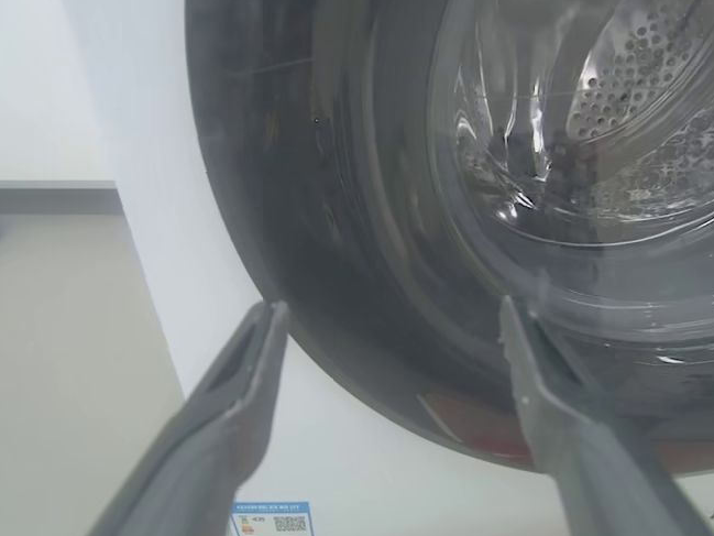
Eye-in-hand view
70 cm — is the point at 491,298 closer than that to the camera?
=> Yes.
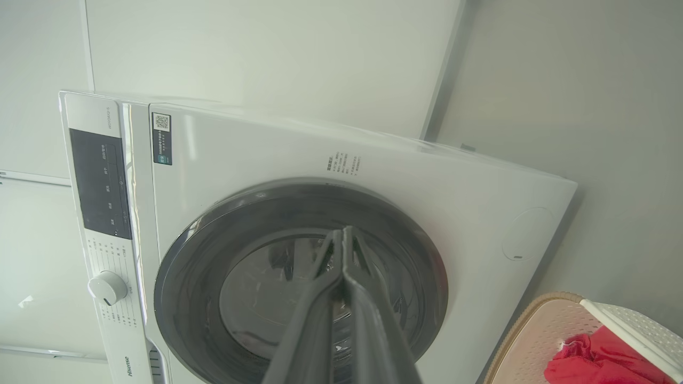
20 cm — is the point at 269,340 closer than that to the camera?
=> No.
